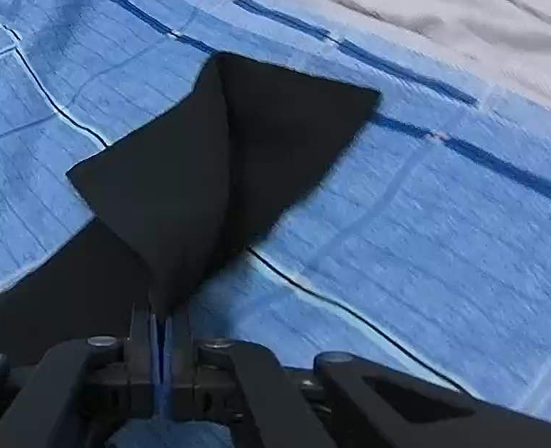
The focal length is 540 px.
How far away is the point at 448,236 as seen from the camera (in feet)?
0.747

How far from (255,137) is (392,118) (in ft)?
0.239

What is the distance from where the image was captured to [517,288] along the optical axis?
0.206 m

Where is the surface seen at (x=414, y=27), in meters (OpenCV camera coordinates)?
(0.092, -0.121, 0.324)

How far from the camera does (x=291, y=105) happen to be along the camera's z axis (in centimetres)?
29.5

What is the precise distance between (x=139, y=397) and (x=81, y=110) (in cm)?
28.0

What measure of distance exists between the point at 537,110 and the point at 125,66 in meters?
0.264

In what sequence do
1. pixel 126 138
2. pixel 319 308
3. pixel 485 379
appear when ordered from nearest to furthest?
pixel 485 379 < pixel 319 308 < pixel 126 138

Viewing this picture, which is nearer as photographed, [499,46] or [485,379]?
[485,379]

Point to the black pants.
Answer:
(226, 172)

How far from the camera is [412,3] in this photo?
33.6cm

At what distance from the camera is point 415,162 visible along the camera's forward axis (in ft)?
0.840

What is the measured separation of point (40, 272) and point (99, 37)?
0.725ft

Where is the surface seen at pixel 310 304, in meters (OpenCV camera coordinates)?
(0.014, 0.032, 0.219)

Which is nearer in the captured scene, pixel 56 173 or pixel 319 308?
pixel 319 308

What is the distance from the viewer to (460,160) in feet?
0.826

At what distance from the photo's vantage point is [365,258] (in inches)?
8.99

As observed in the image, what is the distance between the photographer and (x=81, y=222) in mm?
270
